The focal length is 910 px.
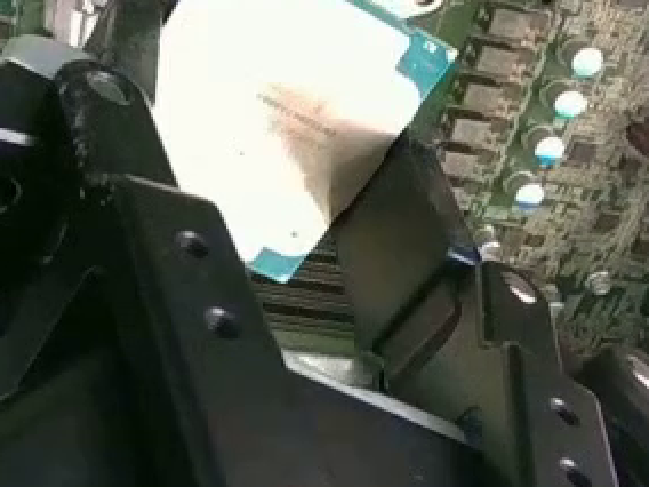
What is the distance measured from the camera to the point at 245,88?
0.457ft

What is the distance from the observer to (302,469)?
0.230 feet

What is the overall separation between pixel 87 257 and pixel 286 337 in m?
0.202

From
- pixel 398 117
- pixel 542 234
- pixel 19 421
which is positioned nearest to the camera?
pixel 19 421

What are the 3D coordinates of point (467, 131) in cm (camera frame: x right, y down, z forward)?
(3.8, -3.1, 25.1)

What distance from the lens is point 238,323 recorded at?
80 millimetres

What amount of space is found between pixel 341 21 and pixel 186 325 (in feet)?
0.244

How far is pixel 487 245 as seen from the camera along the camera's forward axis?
275 millimetres

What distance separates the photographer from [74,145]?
9.7cm

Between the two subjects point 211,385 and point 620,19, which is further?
point 620,19

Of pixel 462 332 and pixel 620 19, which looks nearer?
pixel 462 332

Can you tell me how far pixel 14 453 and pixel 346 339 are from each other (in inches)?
9.01

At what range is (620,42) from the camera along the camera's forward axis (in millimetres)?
249

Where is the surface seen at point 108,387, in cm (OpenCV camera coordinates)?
(-1.8, 1.2, 7.6)

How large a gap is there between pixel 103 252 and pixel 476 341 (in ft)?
0.161

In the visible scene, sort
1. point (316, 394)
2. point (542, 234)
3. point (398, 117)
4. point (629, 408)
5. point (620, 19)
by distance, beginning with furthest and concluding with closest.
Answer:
point (542, 234) → point (620, 19) → point (398, 117) → point (629, 408) → point (316, 394)

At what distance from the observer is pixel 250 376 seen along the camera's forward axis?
0.076 metres

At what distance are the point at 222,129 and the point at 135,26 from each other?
0.072 feet

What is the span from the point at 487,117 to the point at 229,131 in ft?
0.408

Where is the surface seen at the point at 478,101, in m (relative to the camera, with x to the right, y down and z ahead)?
(0.041, -0.038, 0.246)

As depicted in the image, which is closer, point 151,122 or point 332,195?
point 151,122

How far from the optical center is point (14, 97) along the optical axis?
0.352 ft

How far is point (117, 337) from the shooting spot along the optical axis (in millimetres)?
81
